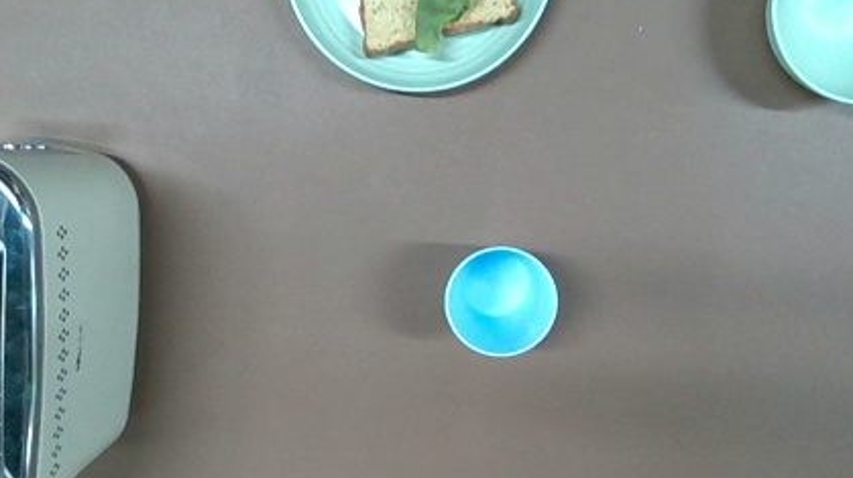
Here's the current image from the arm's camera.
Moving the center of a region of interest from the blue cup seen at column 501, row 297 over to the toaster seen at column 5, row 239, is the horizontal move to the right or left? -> left
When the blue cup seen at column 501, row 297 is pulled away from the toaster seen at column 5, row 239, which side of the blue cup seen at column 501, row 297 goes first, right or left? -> right
